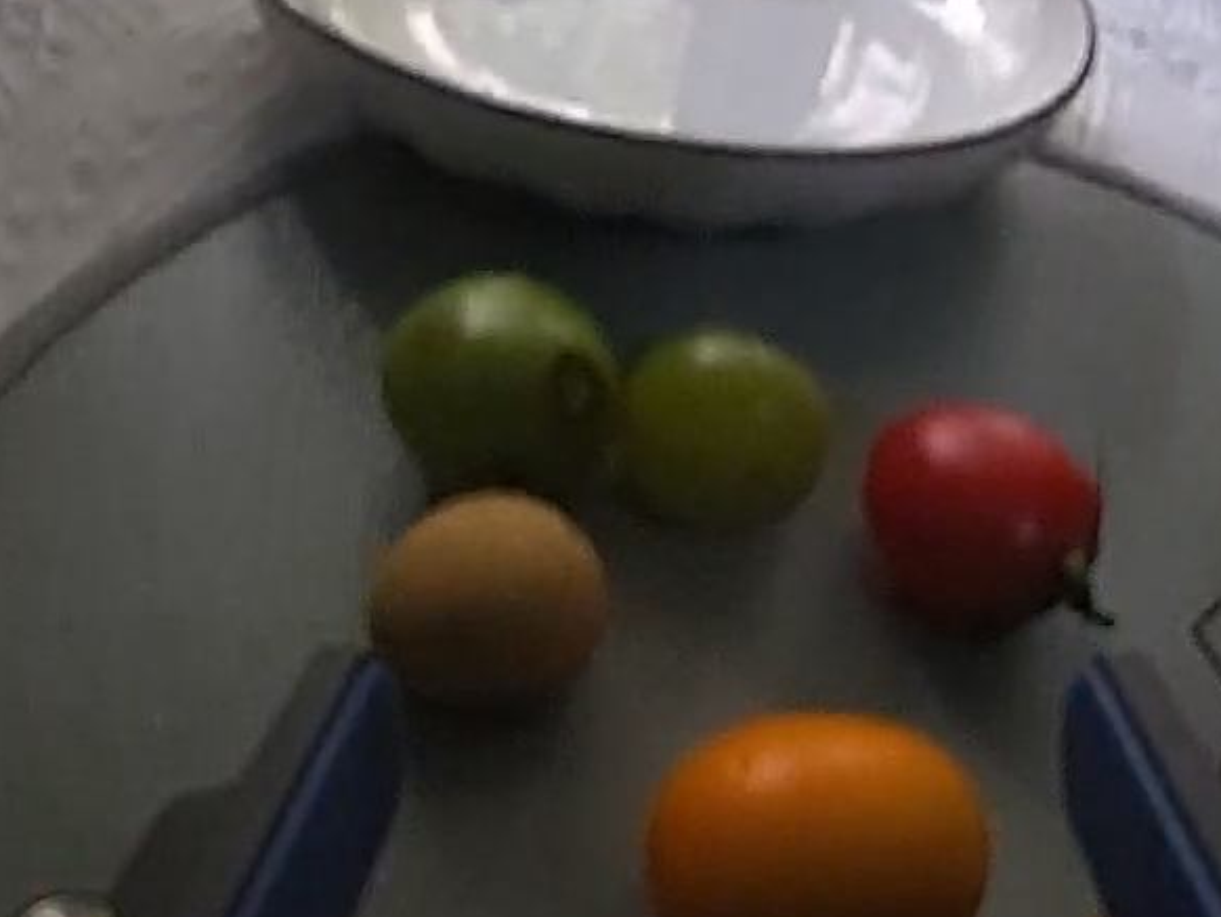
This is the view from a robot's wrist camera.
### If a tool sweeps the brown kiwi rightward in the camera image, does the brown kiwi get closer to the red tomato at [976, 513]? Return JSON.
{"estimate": "yes"}

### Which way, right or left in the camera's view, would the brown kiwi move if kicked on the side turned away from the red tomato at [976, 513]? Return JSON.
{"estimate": "right"}

